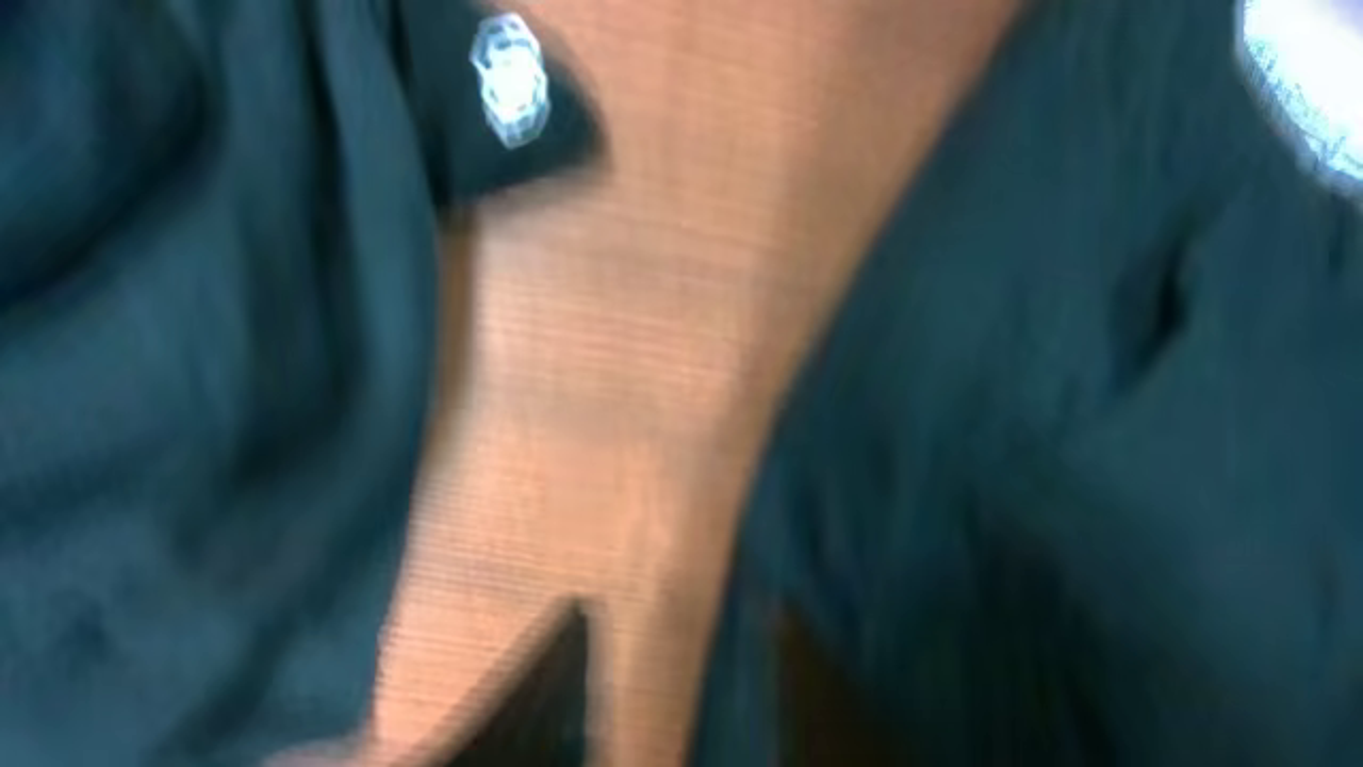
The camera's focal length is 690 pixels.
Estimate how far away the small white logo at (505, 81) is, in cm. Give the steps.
True size: about 1.7 cm
Endpoints: (482, 87), (544, 72)
Size in pixels = sqrt((544 - 482)^2 + (87 - 72)^2) = 64 px
Distance from the camera = focal length * true size / size in pixels = 690 * 1.7 / 64 = 18.3 cm
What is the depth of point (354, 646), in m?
0.188
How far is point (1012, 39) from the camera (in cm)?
23.2
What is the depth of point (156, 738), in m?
0.157
